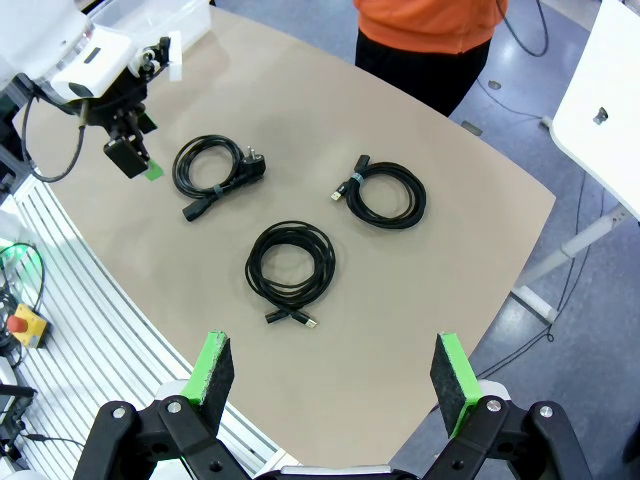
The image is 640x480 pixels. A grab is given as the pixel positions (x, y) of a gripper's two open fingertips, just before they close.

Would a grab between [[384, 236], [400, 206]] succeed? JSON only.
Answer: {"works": true}

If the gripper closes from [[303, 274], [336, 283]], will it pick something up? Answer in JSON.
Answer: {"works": true}

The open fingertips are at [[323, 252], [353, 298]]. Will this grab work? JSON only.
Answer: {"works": false, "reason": "finger_hits_object"}

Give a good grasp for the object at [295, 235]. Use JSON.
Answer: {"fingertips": [[248, 287], [284, 275]]}

